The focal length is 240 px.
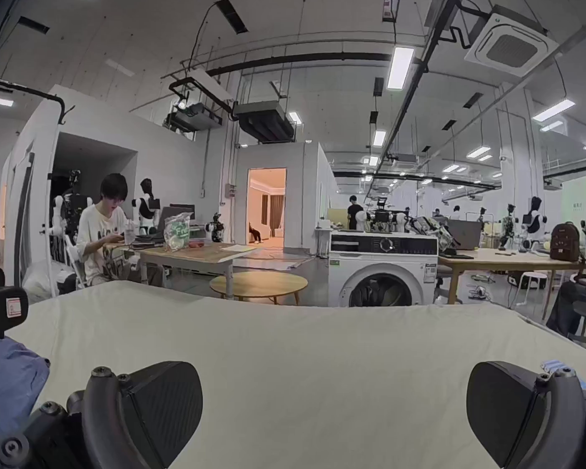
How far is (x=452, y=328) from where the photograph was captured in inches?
23.85

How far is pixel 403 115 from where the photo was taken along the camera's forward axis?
16.251ft

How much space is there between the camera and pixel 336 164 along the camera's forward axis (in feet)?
25.95

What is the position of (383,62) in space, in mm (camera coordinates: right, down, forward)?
(2108, -4537, 4800)

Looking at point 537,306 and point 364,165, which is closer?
point 537,306

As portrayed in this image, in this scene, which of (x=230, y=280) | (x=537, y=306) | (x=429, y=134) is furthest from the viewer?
(x=429, y=134)

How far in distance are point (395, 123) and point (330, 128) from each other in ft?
8.65

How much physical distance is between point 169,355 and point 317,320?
488mm

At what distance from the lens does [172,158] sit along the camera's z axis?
518.4cm

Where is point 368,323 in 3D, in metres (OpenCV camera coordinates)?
(0.247, 0.298, 0.723)

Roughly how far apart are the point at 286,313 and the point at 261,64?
4.25m

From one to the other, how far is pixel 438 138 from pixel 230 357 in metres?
9.21

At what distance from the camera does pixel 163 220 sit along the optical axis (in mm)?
1432

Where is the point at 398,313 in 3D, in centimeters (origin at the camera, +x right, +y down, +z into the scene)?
(38.7, 29.7, 78.8)

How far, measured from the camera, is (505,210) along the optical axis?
431.6 centimetres

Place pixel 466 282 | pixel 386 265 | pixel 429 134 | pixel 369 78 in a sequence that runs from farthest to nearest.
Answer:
pixel 429 134
pixel 369 78
pixel 466 282
pixel 386 265

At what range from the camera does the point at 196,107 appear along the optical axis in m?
4.79

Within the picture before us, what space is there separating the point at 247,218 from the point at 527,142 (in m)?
8.09

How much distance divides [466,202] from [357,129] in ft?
14.63

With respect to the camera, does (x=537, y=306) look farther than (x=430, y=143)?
No

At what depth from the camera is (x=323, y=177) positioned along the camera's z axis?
692.9cm

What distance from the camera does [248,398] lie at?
0.37m

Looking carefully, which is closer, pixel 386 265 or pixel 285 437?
pixel 285 437
